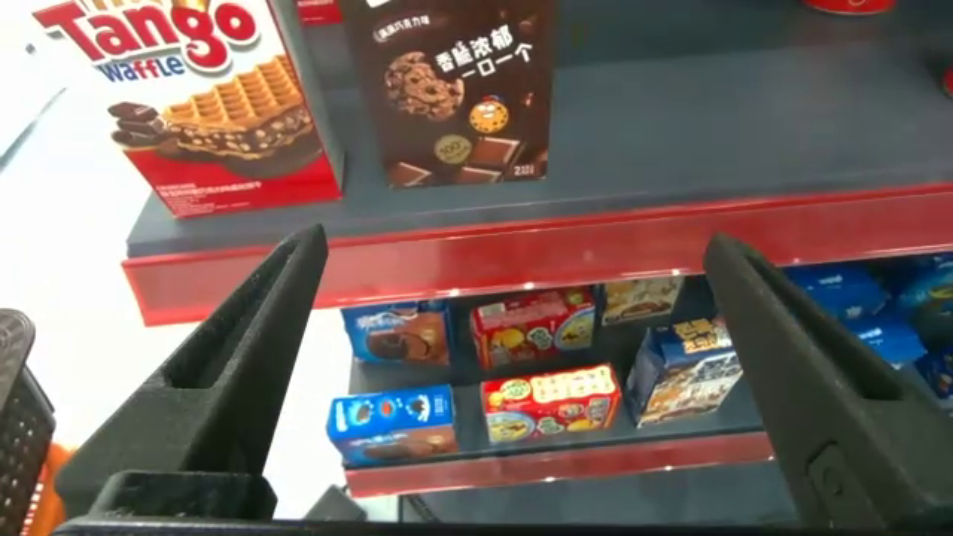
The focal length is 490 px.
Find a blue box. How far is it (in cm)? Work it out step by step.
Position in the image: (389, 426)
Edge pixels: (328, 433), (453, 420)
Size in the image = √((453 − 328)² + (433 − 420)²) = 126 px
Physical size ≈ 12.3 cm
Distance = focal length × physical size / size in the image = 490 × 12.3 / 126 = 47.8 cm
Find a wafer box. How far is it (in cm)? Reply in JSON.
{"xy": [200, 64], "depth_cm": 19.0}
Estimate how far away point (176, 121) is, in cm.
20.9
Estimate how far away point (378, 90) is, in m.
0.20
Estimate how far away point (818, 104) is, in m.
0.27
